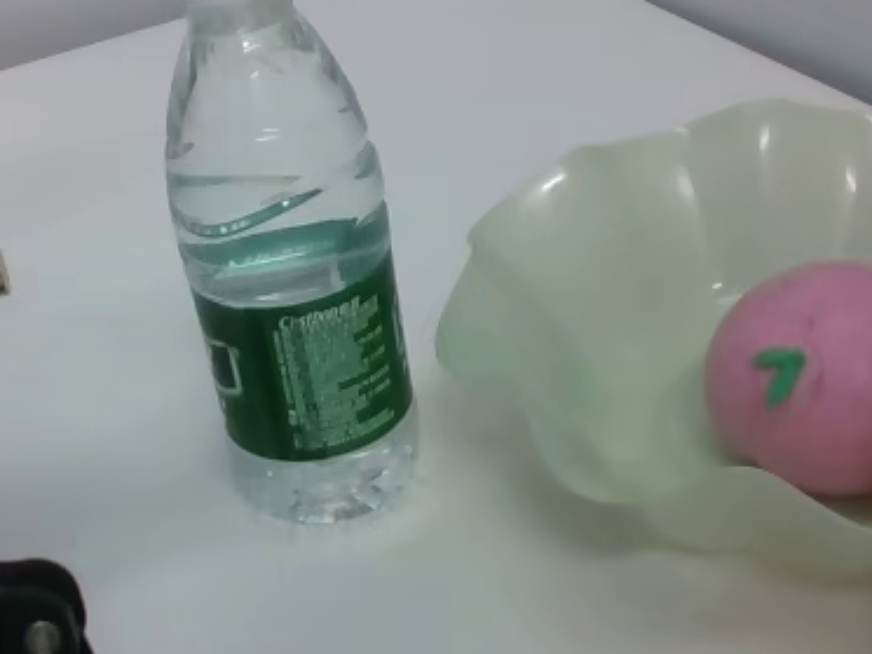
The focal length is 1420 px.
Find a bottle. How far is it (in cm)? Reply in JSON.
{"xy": [270, 160], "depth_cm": 36.9}
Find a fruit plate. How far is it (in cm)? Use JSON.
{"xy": [598, 282], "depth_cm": 47.0}
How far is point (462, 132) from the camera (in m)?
0.64
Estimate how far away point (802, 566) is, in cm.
38.6
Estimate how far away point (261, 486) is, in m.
0.43
